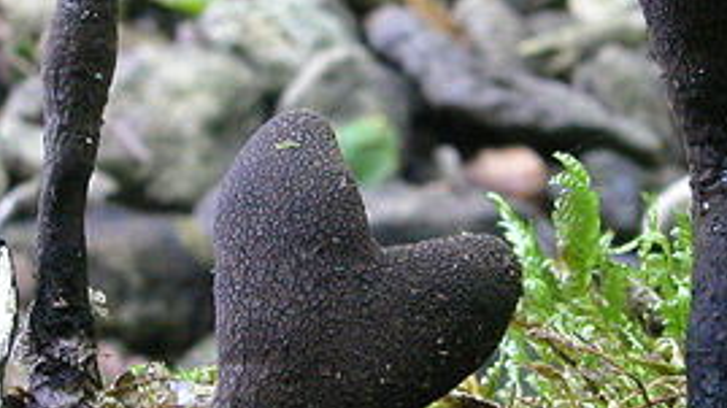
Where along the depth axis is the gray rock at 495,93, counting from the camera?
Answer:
That's 93.6 cm.
